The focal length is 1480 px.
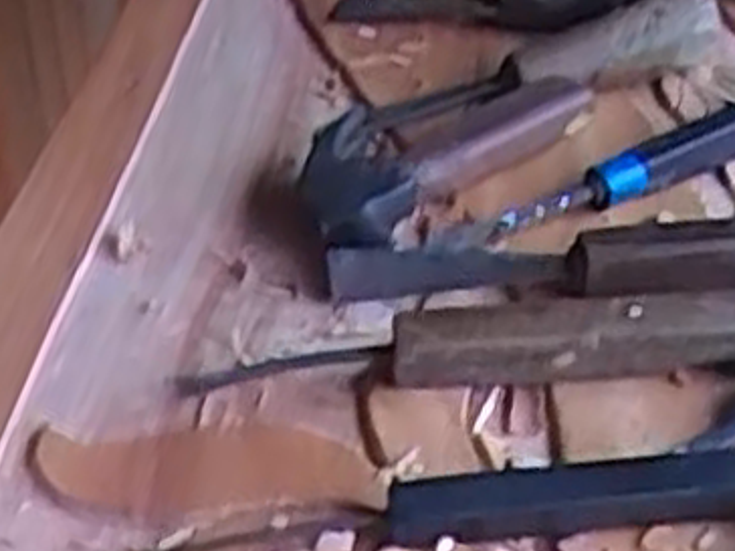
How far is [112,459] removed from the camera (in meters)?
0.53

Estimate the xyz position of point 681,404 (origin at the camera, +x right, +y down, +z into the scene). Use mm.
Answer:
(116, 48, 542)

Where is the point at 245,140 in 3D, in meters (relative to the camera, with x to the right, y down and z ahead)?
(-0.059, -0.066, 0.728)

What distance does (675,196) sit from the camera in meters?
0.65

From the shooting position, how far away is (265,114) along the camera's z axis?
29.23 inches

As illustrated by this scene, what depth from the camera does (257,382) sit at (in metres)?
0.56

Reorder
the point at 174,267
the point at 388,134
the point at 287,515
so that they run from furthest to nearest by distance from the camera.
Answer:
the point at 388,134
the point at 174,267
the point at 287,515

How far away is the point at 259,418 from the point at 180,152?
221 millimetres

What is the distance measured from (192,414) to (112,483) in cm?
4.3

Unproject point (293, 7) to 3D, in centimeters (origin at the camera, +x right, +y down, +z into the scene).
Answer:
(-4.1, -14.9, 83.1)

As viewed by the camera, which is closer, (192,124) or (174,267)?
(174,267)

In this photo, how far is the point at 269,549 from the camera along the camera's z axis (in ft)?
1.60

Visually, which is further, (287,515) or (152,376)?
(152,376)

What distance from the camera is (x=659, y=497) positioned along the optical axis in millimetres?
483

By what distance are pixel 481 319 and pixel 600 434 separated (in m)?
0.06

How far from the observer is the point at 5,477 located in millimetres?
529

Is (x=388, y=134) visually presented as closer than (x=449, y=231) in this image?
No

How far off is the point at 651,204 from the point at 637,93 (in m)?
0.11

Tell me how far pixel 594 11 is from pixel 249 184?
20.2 centimetres

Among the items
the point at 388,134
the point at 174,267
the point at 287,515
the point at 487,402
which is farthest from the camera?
the point at 388,134

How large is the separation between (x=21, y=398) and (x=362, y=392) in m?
0.13

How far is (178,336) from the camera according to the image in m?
0.60

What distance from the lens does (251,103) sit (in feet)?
2.47
